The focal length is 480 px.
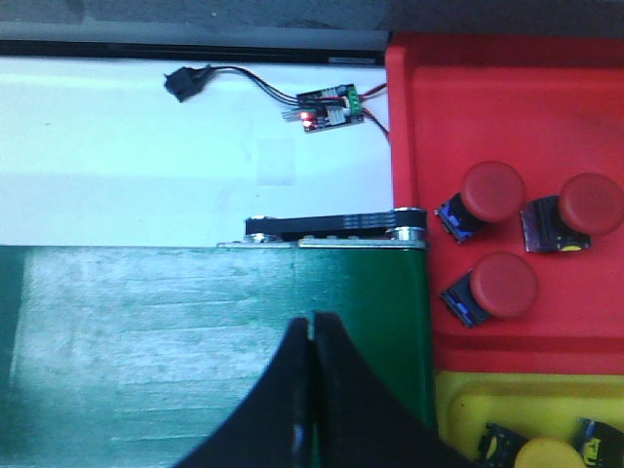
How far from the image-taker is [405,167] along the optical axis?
341mm

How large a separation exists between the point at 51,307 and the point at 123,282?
0.043m

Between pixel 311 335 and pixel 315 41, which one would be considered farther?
pixel 315 41

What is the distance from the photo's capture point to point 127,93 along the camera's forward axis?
0.401 metres

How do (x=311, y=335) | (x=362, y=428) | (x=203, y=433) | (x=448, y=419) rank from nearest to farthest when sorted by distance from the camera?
1. (x=362, y=428)
2. (x=311, y=335)
3. (x=203, y=433)
4. (x=448, y=419)

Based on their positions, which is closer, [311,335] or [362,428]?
[362,428]

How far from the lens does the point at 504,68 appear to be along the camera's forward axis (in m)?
0.390

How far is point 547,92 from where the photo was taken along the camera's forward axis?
0.386 metres

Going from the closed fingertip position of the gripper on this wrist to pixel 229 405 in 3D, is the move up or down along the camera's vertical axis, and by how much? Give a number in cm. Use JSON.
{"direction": "down", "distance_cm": 6.9}

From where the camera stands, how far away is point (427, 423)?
0.263 m

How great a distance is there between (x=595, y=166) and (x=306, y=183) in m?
0.220

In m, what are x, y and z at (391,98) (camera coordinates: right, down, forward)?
(0.061, -0.092, 0.357)

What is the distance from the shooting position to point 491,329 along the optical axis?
338mm

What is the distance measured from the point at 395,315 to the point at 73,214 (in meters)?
0.256

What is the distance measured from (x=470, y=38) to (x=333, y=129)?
0.395 feet

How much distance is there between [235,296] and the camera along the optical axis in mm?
282

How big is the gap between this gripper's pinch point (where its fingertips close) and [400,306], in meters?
0.172

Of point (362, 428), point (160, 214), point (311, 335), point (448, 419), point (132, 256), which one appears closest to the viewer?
point (362, 428)

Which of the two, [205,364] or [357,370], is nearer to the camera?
[357,370]

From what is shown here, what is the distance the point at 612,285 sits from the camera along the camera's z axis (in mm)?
344

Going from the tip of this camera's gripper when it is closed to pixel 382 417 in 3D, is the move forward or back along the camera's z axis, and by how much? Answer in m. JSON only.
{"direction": "back", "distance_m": 0.045}

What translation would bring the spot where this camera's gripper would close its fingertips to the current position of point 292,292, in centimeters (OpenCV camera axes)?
(-1.3, 0.9, 16.6)

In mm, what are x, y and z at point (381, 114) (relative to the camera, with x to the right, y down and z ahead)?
(59, -88, 388)

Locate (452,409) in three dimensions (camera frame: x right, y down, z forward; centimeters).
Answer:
(9.7, 12.5, 32.6)

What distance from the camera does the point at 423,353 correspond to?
0.273 meters

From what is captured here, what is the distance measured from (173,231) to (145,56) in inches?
6.18

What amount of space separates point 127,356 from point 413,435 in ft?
0.795
